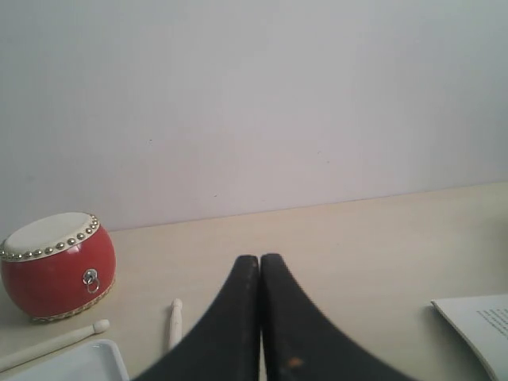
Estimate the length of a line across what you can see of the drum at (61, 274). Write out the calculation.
True size ≈ 13.8 cm
Endpoints: (43, 219), (74, 313)
Size in the image = √((74 − 43)² + (313 − 219)²) = 99 px
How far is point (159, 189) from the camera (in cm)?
69.8
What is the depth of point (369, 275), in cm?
49.1
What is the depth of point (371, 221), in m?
0.618
